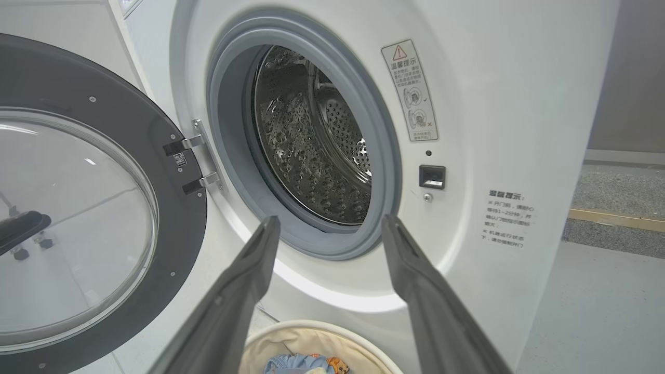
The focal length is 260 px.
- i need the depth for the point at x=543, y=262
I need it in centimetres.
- 19.0 centimetres
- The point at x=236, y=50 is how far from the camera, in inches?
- 12.3 inches
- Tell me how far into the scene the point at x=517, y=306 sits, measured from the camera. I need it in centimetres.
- 21.8 centimetres
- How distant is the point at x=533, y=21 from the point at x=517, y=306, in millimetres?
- 219 millimetres
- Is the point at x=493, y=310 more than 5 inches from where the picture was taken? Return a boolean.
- True
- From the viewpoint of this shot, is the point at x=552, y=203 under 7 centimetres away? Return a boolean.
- False
